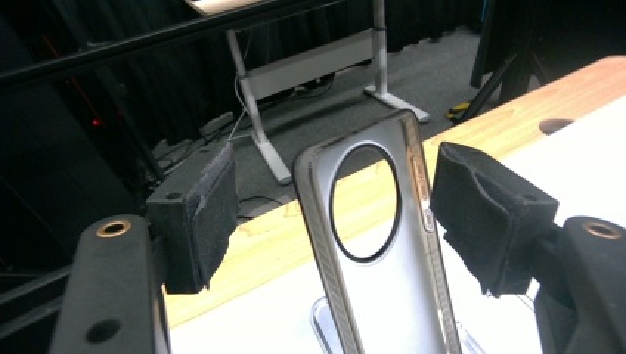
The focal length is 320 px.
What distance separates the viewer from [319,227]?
4.48 inches

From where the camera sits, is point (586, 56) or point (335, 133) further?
point (335, 133)

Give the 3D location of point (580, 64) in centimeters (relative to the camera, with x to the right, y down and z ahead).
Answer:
(100.0, -42.3, 118.5)

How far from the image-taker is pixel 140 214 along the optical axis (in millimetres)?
1270

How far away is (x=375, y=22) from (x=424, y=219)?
1.620 meters

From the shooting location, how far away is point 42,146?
982 millimetres

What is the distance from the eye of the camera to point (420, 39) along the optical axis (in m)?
2.284

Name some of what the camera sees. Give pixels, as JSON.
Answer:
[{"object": "case", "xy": [377, 244]}]

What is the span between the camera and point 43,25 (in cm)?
102.5

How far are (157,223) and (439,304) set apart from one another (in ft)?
0.522

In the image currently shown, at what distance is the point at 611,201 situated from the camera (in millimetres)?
279

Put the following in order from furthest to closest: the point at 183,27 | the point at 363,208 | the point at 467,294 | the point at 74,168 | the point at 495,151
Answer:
the point at 74,168
the point at 183,27
the point at 495,151
the point at 363,208
the point at 467,294

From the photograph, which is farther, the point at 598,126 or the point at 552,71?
the point at 552,71

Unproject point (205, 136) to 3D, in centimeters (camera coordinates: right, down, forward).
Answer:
(-63.2, -24.2, 189.3)

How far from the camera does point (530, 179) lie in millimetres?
315

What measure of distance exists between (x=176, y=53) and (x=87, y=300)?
1.861 m

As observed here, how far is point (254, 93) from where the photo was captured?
1580 millimetres

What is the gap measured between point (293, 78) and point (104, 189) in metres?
0.975
